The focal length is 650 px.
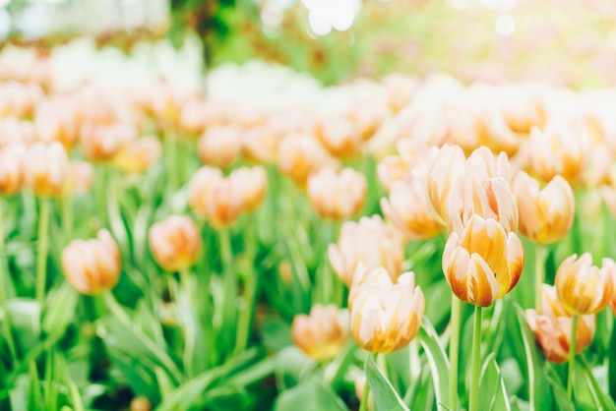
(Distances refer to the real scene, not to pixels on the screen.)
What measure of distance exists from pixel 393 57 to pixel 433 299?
492 cm

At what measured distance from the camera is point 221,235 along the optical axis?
48.5 inches

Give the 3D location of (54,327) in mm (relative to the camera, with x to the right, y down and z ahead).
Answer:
(-417, 201, 1075)

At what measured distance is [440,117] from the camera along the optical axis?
1061 mm

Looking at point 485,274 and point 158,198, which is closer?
point 485,274

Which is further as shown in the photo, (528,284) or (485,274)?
(528,284)

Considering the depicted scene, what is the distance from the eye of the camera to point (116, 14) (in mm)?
9383

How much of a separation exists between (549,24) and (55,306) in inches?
213

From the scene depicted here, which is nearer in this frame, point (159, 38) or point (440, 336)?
point (440, 336)

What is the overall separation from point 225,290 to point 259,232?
352 millimetres

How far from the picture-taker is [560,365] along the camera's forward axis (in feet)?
2.60

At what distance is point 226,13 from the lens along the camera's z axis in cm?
245

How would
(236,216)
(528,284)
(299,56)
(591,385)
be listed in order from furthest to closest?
(299,56), (236,216), (528,284), (591,385)

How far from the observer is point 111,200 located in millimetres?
1396

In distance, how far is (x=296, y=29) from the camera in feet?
17.3

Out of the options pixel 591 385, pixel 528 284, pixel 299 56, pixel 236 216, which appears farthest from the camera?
pixel 299 56

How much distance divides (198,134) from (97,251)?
27.4 inches

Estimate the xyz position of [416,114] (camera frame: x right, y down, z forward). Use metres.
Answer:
(0.21, -0.18, 1.27)

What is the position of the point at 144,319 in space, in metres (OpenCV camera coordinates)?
(-0.29, 0.20, 1.14)

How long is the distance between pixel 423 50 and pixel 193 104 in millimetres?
4428

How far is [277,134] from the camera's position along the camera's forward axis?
1.50 m

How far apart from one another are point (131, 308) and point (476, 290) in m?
0.94

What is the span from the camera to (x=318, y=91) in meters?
3.27
